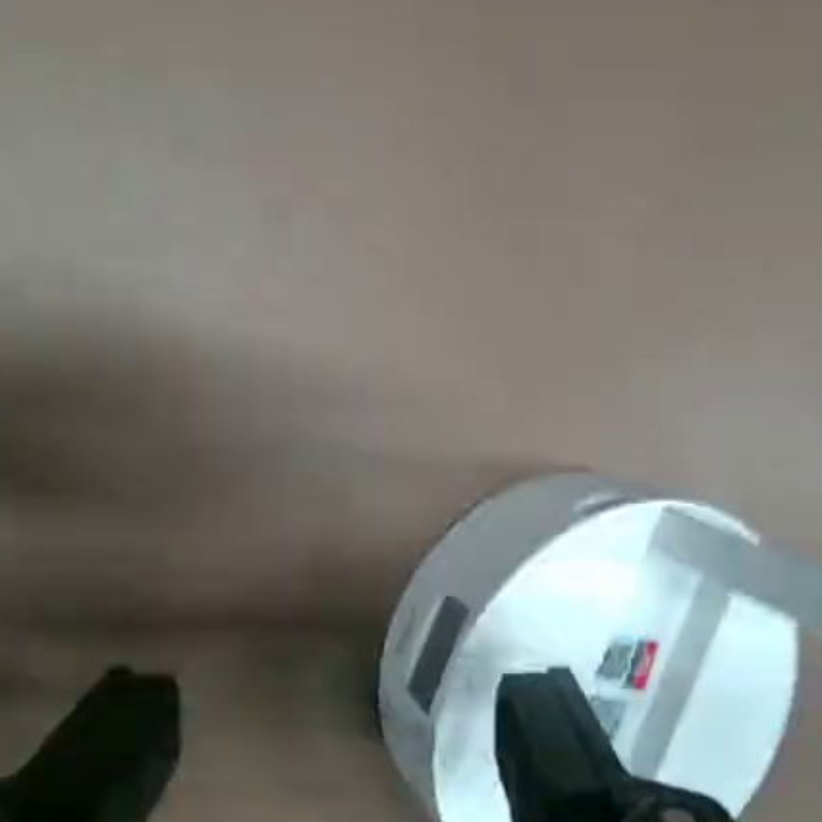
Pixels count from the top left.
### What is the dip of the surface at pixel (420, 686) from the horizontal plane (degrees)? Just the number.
89

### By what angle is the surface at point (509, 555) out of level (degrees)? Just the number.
89

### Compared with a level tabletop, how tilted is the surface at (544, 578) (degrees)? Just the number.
2

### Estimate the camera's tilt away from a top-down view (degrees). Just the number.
24

